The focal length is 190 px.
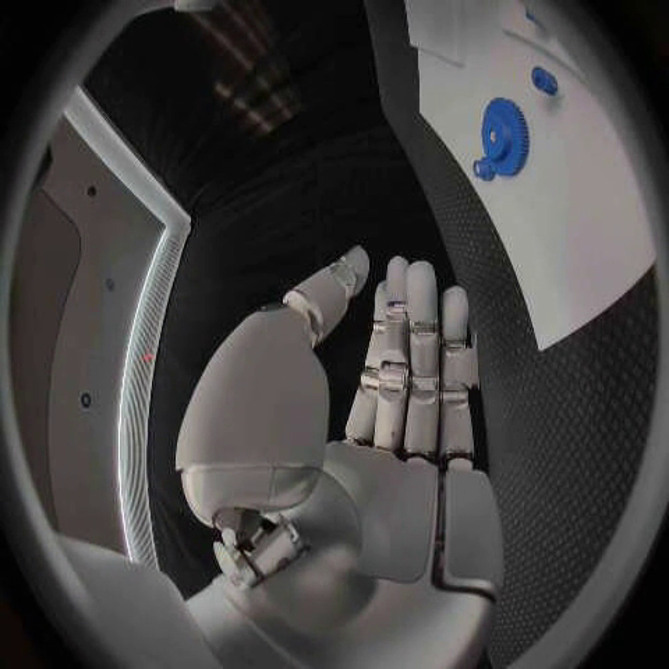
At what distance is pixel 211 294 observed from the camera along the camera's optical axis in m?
1.057

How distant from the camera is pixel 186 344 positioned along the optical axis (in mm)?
1058

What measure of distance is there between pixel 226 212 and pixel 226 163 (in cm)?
30.8

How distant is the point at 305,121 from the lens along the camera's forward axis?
91.6 centimetres

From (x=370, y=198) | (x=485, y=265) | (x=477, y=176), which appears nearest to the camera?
(x=477, y=176)

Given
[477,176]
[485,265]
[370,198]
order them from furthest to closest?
[370,198] → [485,265] → [477,176]

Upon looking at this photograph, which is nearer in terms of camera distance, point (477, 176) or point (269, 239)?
point (477, 176)

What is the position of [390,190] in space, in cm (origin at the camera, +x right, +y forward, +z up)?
(26.2, 83.0, 58.0)

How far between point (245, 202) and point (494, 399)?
152.4 centimetres

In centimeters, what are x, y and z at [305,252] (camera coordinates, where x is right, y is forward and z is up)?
(-15.7, 89.1, 32.2)

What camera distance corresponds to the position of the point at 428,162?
30.2cm

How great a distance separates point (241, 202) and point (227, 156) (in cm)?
31.9

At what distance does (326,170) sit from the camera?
976 mm

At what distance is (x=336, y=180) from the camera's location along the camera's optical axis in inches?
36.90

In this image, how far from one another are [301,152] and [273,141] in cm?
20.5

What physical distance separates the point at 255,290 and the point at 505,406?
40.49 inches

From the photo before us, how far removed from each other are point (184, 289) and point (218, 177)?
2.469ft

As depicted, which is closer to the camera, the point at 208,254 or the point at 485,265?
the point at 485,265

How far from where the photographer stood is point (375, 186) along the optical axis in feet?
2.817

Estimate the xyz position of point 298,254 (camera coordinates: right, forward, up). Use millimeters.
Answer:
(-194, 902, 321)

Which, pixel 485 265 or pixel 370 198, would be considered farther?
pixel 370 198

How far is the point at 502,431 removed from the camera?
0.207m

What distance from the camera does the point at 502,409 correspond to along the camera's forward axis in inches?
8.14
